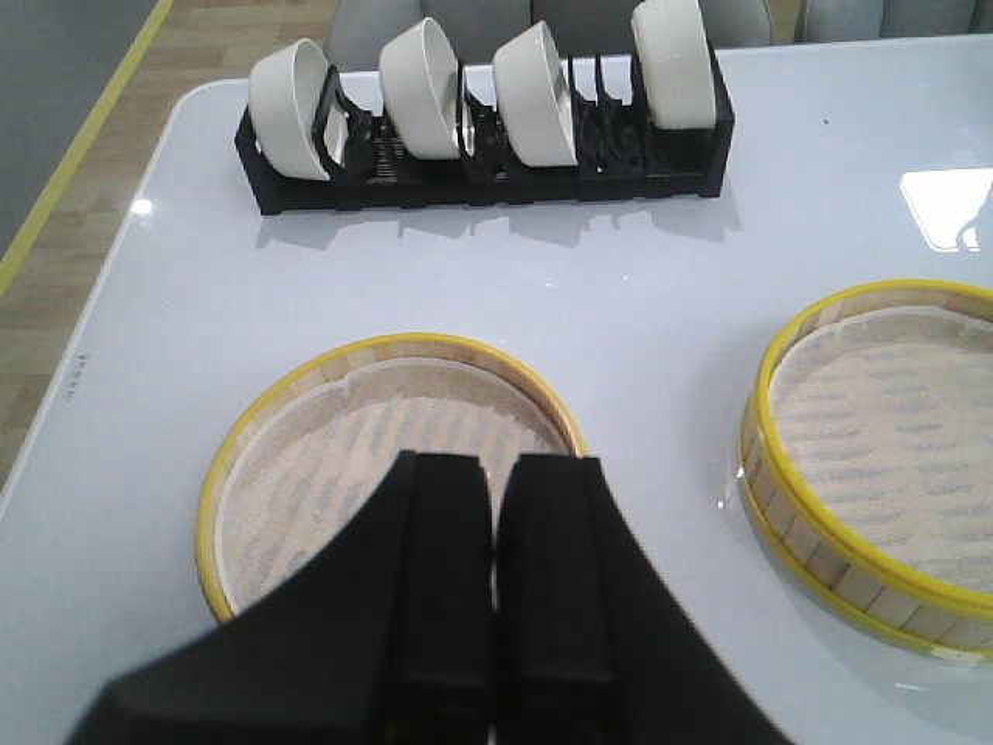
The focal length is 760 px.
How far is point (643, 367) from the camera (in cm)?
54.9
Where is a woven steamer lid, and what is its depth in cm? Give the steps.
Pixel: (866, 427)
Opposite edges: (867, 286), (867, 626)
Apparent size = 626 - 286 = 340 px
Real size ~ 21.1 cm
Depth = focal length * real size / apparent size = 760 * 21.1 / 340 = 47.2 cm
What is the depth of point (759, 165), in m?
0.684
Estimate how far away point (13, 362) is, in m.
1.697
